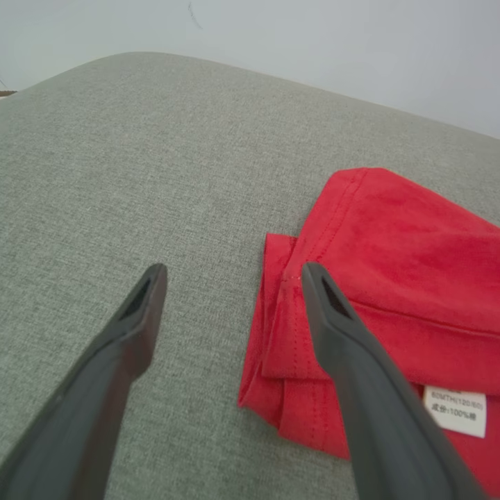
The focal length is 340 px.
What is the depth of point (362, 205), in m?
0.169
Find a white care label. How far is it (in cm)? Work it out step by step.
Location: (453, 410)
Opposite edges: (452, 430), (457, 391)
Size in pixels = sqrt((457 - 452)^2 + (430 - 391)^2) = 39 px
Real size ≈ 1.5 cm
Depth = focal length * real size / size in pixels = 340 * 1.5 / 39 = 13.1 cm
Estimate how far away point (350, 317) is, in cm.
8.4
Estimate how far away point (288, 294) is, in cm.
13.4
